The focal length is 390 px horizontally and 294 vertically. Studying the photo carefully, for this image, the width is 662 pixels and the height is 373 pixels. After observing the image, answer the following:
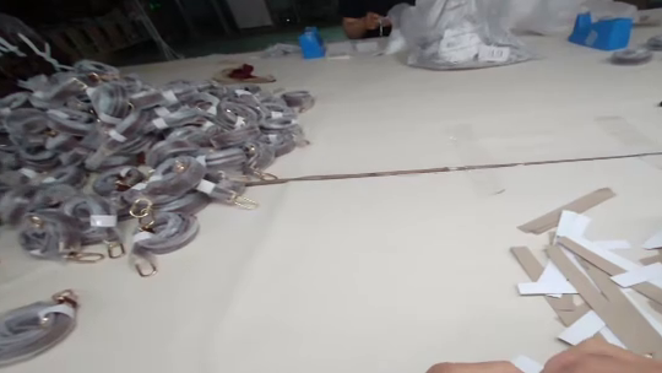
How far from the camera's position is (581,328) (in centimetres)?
34.8

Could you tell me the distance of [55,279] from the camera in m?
0.659

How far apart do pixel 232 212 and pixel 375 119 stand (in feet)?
1.510

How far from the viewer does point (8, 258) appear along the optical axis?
0.742 m

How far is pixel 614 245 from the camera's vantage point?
442 millimetres

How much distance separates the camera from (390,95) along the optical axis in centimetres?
112.3

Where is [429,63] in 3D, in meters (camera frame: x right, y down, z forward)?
(0.314, -0.492, 1.282)

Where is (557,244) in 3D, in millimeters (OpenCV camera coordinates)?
(300, 99, 468)

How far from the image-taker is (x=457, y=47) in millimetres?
1197

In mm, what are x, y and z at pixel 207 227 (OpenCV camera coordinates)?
(-196, 96, 696)

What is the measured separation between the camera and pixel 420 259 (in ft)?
1.650

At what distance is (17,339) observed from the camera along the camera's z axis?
0.512m

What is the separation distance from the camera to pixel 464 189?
63.7 centimetres
